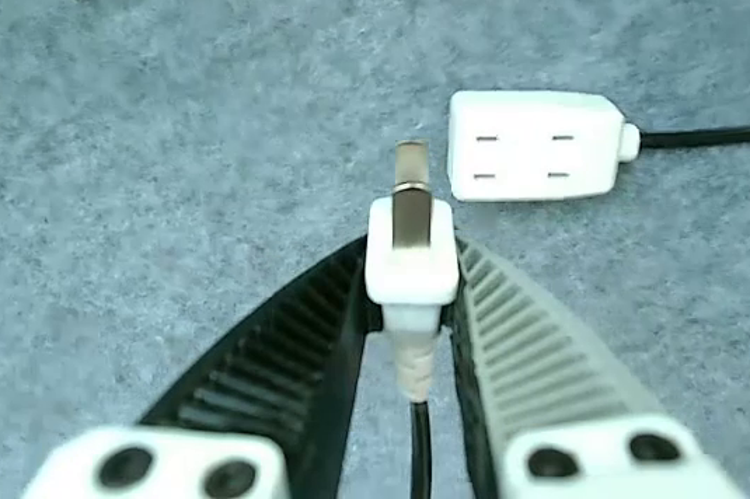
Operator: What is the length of the white outlet block at its widest or tallest, whichever is longer?
Robot: Around 2.3 inches.
Operator: Which of the white two-prong plug and the white outlet block is at the greater distance from the camera?
Robot: The white outlet block.
